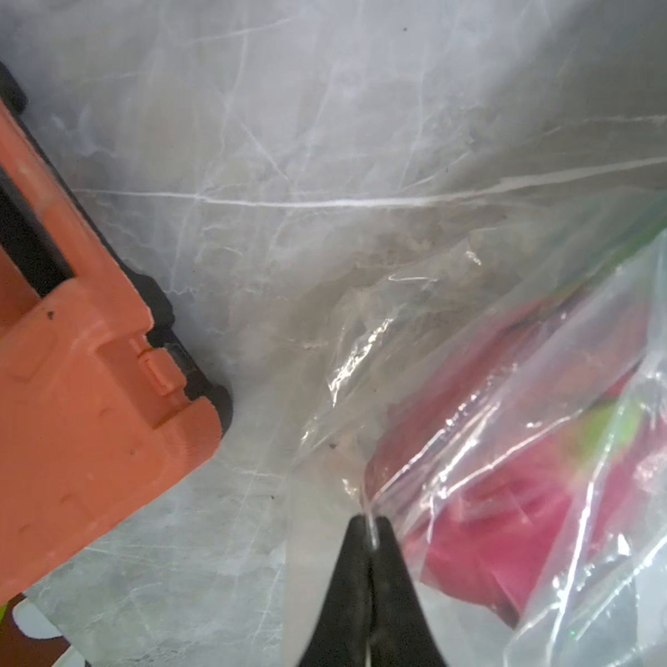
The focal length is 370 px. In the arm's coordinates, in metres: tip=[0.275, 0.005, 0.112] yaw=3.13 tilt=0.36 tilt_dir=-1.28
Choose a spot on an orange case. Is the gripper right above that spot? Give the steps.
Orange case: at (19, 422)
Going straight down, the gripper lands at: (389, 405)
Gap right in the image ≈ -0.148 m
Gap up in the image ≈ 0.007 m, ignoring height (the point only appears below the landing spot because of the viewpoint)
Image right, in the arm's axes = (cos(yaw), sin(yaw)) = (cos(3.13), sin(3.13)) = (-1.000, 0.012)
Image up, in the arm's axes = (-sin(yaw), cos(yaw)) = (-0.012, -1.000)
Move = gap right × image right + gap up × image up = -0.148 × (-1.000, 0.012) + 0.007 × (-0.012, -1.000) = (0.148, -0.009) m
Target = tip + move = (0.275, 0.005) + (0.148, -0.009) = (0.423, -0.004) m
Length of the move = √(0.148² + (-0.009)²) = 0.148 m
Lined up (within 0.02 m)? 0.148 ≥ 0.02, so no
